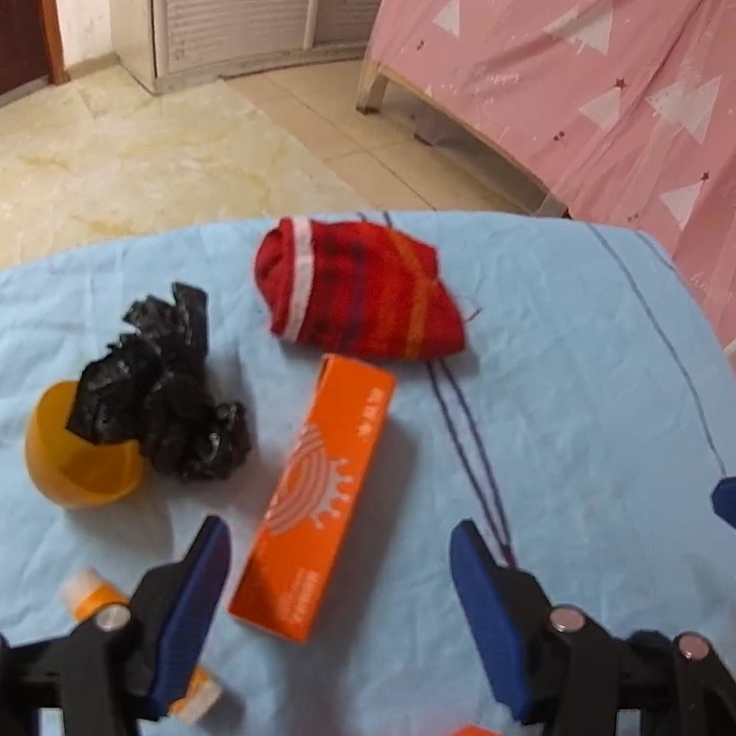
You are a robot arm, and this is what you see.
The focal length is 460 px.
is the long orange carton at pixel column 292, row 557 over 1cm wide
Yes.
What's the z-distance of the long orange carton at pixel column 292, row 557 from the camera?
It's about 0.126m away.
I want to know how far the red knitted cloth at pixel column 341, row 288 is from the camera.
Approximately 0.172m.
